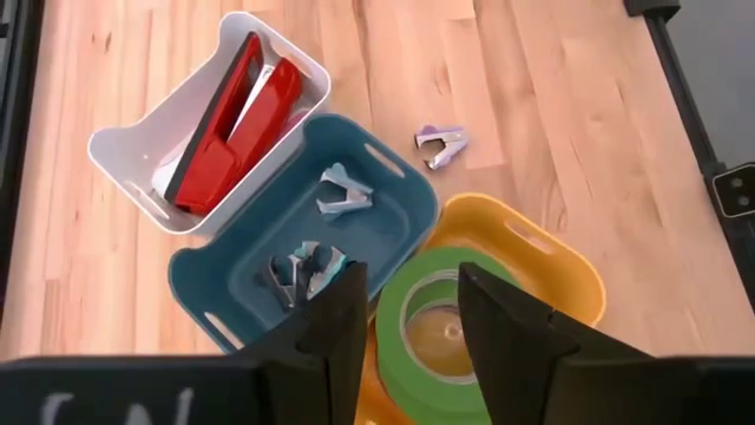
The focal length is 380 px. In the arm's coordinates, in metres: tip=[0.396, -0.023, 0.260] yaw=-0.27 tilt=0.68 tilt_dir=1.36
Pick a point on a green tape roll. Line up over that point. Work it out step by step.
Green tape roll: pixel (439, 400)
Where the gripper would land: (407, 324)
Error right in the image ≈ 0.021 m
Error up in the image ≈ -0.053 m
Image right, in the arm's axes = (cos(yaw), sin(yaw)) = (cos(-0.27), sin(-0.27)) = (0.964, -0.267)
Image up, in the arm's axes = (-sin(yaw), cos(yaw)) = (0.267, 0.964)
Move = error right * image right + error up * image up = 0.021 * (0.964, -0.267) + (-0.053) * (0.267, 0.964) = (0.006, -0.057) m
New position = tip + move = (0.396, -0.023) + (0.006, -0.057) = (0.402, -0.080) m
Distance to move = sqrt(0.006^2 + (-0.057)^2) = 0.057 m
Lined up already (within 0.02 m)? 0.057 >= 0.02, so no
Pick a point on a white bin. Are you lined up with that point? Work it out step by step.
White bin: pixel (130, 149)
Where the gripper would land: (407, 324)
Error right in the image ≈ -0.260 m
Error up in the image ≈ 0.161 m
Image right, in the arm's axes = (cos(yaw), sin(yaw)) = (cos(-0.27), sin(-0.27)) = (0.964, -0.267)
Image up, in the arm's axes = (-sin(yaw), cos(yaw)) = (0.267, 0.964)
Move = error right * image right + error up * image up = -0.260 * (0.964, -0.267) + 0.161 * (0.267, 0.964) = (-0.208, 0.225) m
New position = tip + move = (0.396, -0.023) + (-0.208, 0.225) = (0.188, 0.202) m
Distance to move = sqrt((-0.208)^2 + 0.225^2) = 0.306 m
Lined up (within 0.02 m)? 0.306 >= 0.02, so no
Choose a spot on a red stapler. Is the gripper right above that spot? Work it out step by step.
Red stapler: pixel (224, 154)
Where the gripper would land: (407, 324)
Error right in the image ≈ -0.155 m
Error up in the image ≈ 0.142 m
Image right, in the arm's axes = (cos(yaw), sin(yaw)) = (cos(-0.27), sin(-0.27)) = (0.964, -0.267)
Image up, in the arm's axes = (-sin(yaw), cos(yaw)) = (0.267, 0.964)
Move = error right * image right + error up * image up = -0.155 * (0.964, -0.267) + 0.142 * (0.267, 0.964) = (-0.112, 0.178) m
New position = tip + move = (0.396, -0.023) + (-0.112, 0.178) = (0.284, 0.155) m
Distance to move = sqrt((-0.112)^2 + 0.178^2) = 0.210 m
Lined up (within 0.02 m)? 0.210 >= 0.02, so no
